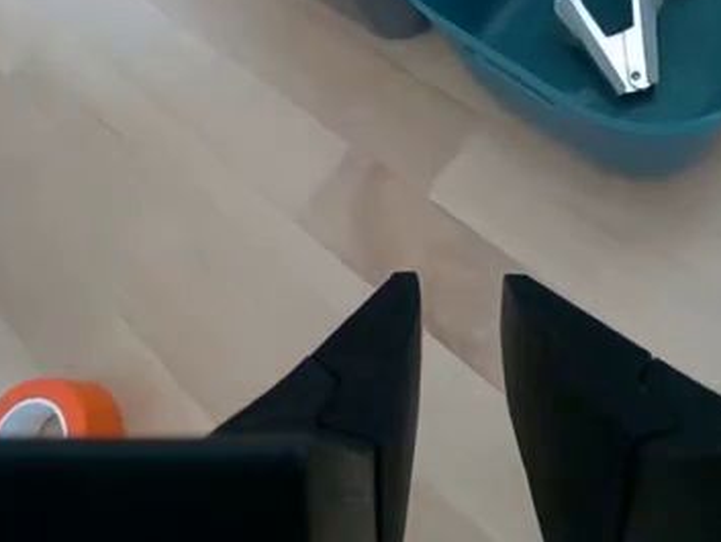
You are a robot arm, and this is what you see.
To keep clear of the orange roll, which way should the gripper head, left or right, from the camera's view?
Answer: right
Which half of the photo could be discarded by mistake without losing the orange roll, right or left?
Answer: right
